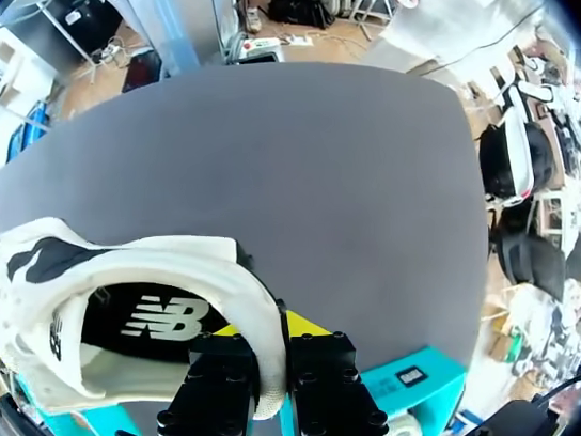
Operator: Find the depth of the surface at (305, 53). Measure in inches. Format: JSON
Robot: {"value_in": 46.3}
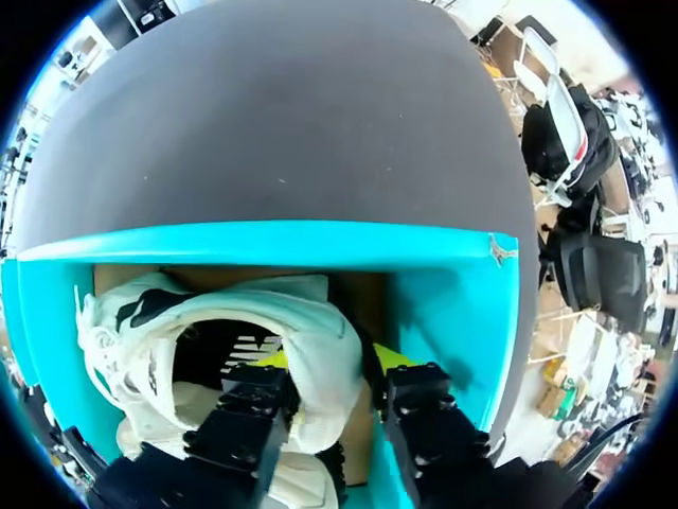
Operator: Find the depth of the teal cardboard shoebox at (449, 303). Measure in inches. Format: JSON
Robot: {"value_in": 3.5}
